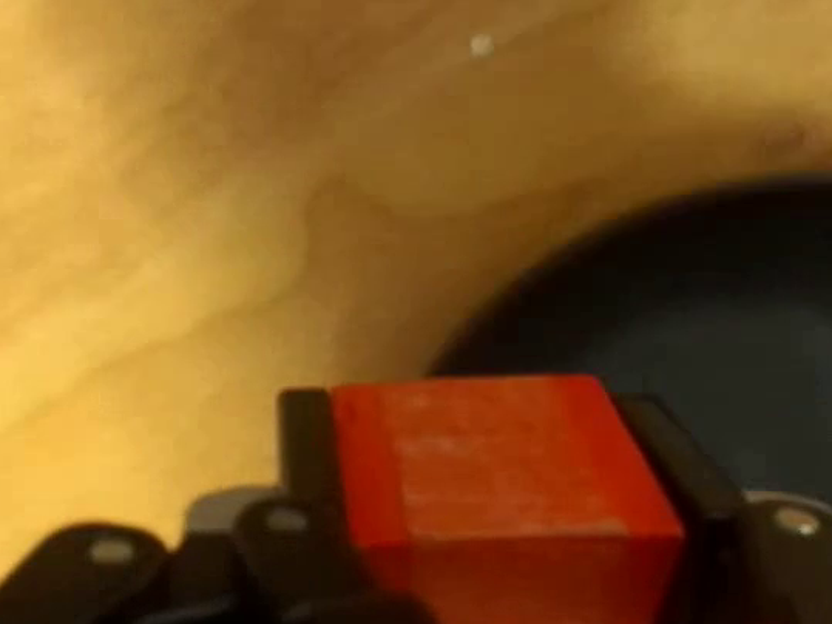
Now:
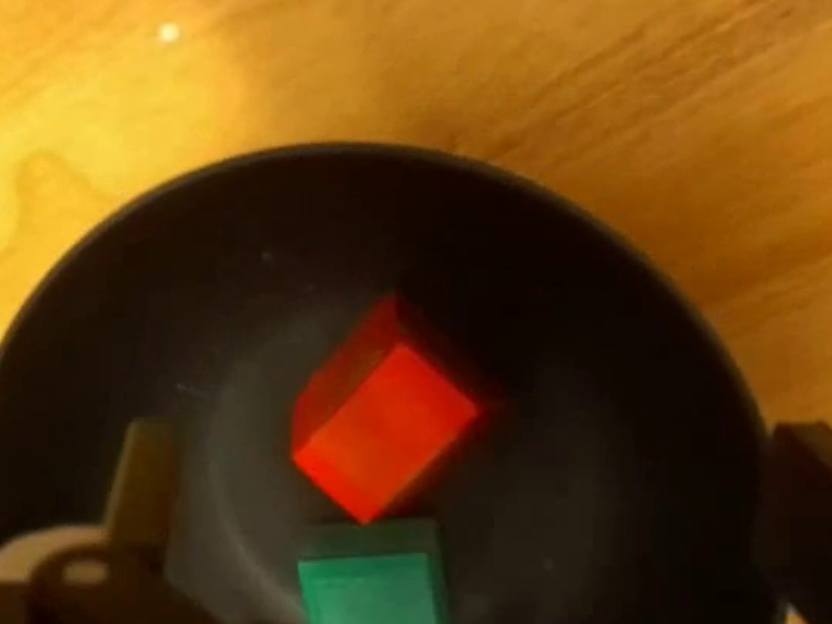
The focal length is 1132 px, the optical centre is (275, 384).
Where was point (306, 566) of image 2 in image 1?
hidden
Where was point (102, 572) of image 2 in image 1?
on the gripper
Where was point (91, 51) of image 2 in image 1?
[390, 68]
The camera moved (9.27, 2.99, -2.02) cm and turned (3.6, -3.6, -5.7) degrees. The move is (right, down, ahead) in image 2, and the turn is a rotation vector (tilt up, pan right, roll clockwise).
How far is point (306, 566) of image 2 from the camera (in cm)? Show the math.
Match in image 1: hidden, so can't triangulate
Estimated depth ≈ 27.1 cm
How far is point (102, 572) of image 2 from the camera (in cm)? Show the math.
Match in image 1: it moves with the camera, so can't triangulate
Estimated depth ≈ 11.5 cm
